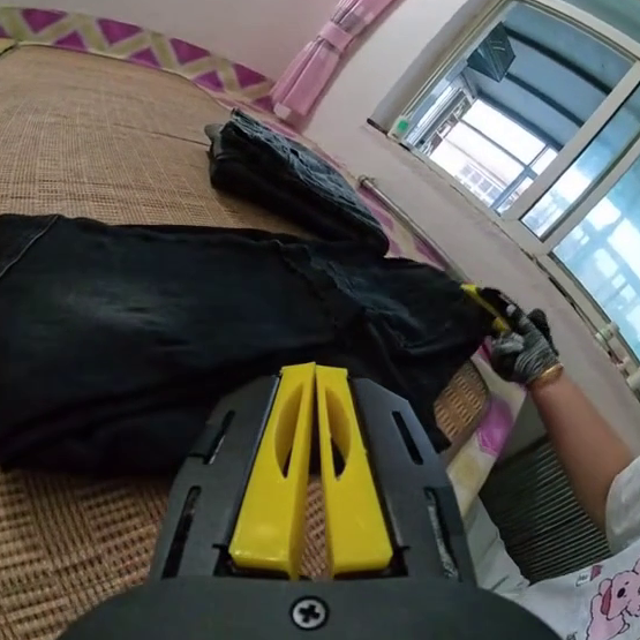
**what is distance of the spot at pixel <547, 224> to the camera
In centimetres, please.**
122.3 centimetres.

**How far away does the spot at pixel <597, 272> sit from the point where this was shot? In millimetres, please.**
1092 millimetres.

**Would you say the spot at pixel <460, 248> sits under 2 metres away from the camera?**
Yes.

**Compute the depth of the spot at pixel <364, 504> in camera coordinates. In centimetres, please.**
6.7 centimetres.

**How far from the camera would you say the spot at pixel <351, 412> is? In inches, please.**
3.8 inches.

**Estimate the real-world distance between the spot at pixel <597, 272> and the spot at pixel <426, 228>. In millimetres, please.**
797 millimetres.

